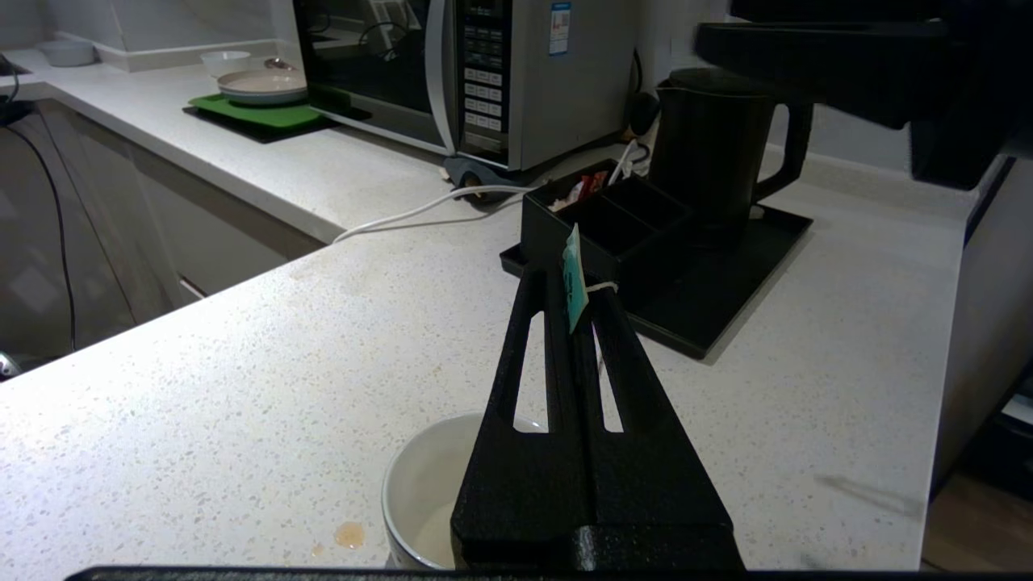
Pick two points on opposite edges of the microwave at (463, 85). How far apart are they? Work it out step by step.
Physical size: about 55.4 cm
Endpoints: (308, 85), (629, 85)
Apparent size = 629 - 308 = 321 px
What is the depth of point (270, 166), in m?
0.81
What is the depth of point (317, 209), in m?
0.69
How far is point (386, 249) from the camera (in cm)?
60.5
